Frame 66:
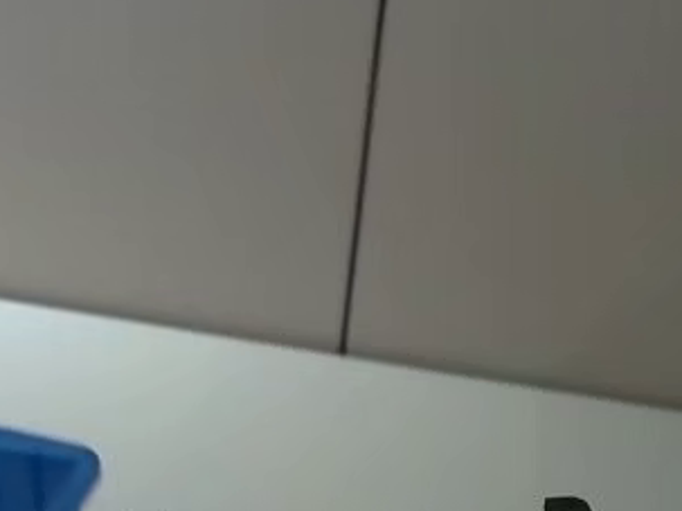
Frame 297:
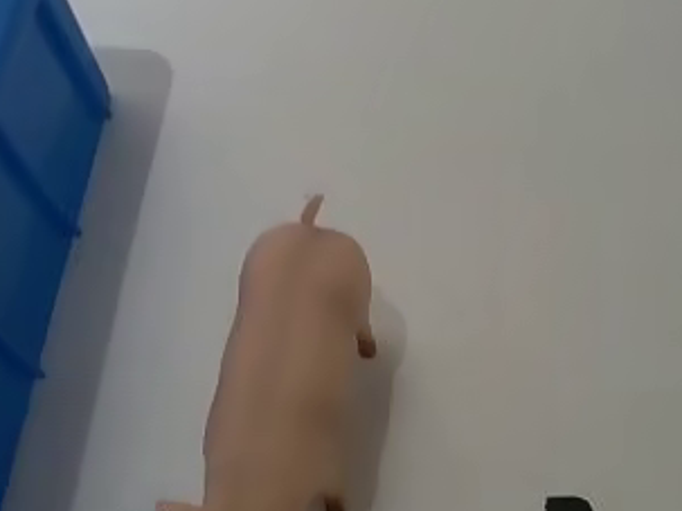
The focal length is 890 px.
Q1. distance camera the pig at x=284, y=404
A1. Approx. 18.6 centimeters.

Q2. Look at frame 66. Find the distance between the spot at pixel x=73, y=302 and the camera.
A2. Approx. 64.9 centimeters.

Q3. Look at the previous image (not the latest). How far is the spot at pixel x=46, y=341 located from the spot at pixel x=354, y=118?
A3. Approx. 25.4 centimeters.

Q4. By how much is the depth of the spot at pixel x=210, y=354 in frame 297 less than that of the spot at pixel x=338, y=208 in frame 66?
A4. 33.9 centimeters.

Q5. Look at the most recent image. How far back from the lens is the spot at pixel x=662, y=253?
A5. Approx. 24.7 centimeters.

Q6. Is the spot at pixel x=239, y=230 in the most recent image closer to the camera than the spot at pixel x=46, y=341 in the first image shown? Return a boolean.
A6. True

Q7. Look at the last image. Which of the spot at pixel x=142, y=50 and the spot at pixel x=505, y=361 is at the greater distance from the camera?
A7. The spot at pixel x=142, y=50.

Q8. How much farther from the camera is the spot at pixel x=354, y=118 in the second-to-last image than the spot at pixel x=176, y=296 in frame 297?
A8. 30.1 centimeters.

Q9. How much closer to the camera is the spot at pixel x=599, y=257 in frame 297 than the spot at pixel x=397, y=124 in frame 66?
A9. 31.0 centimeters.

